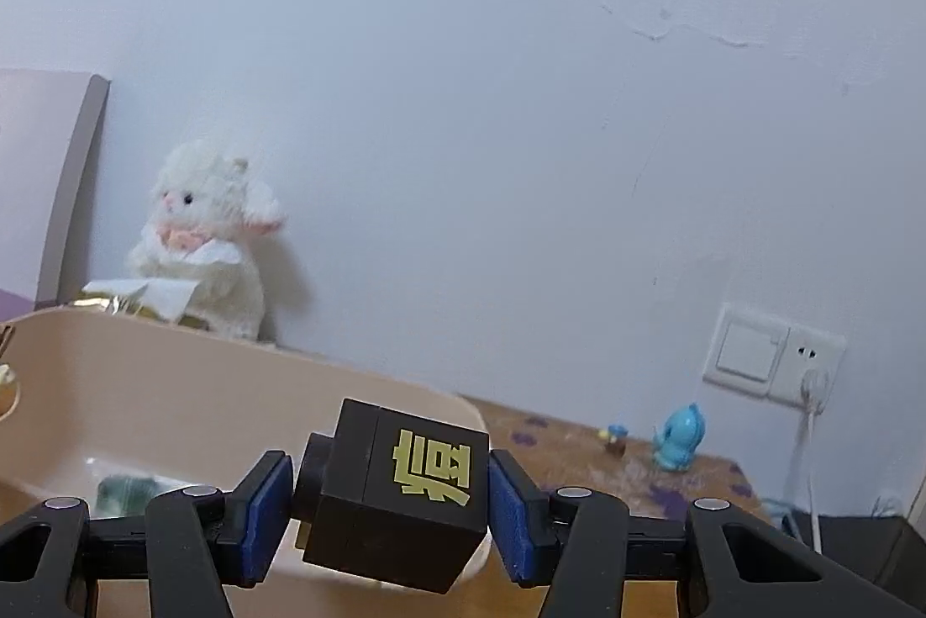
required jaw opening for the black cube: 3.5 cm
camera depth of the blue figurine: 58.6 cm
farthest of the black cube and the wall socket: the wall socket
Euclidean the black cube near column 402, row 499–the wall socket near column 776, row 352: 64.5 cm
